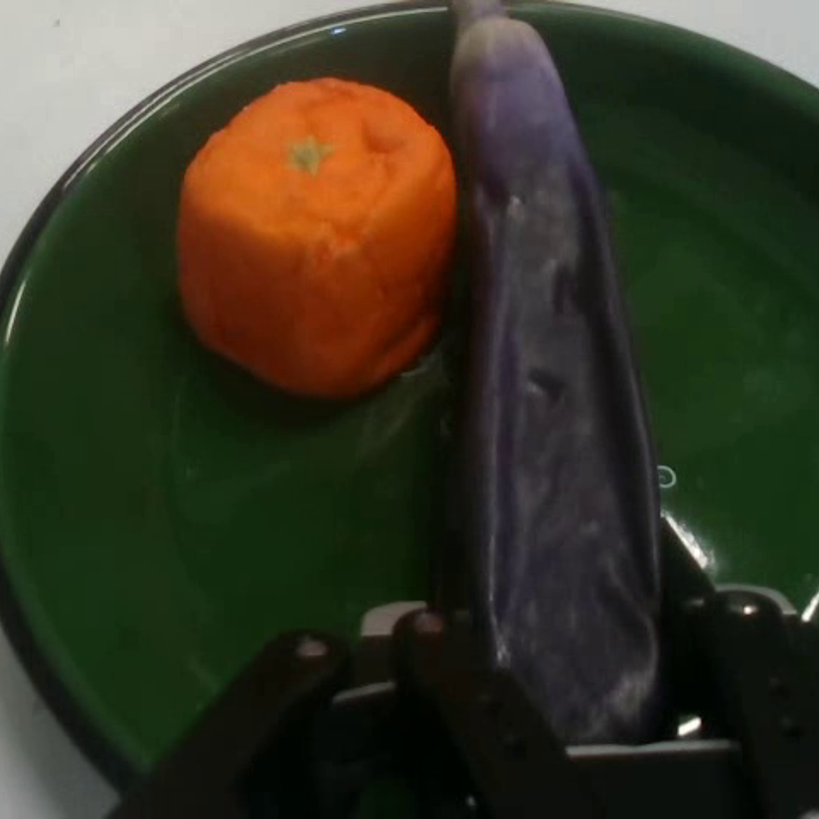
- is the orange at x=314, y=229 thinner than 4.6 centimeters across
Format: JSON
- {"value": false}
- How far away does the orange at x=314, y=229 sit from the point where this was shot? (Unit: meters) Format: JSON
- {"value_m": 0.210}
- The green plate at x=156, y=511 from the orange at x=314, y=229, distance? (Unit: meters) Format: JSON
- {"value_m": 0.071}
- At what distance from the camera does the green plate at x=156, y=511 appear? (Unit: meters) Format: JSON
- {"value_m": 0.227}
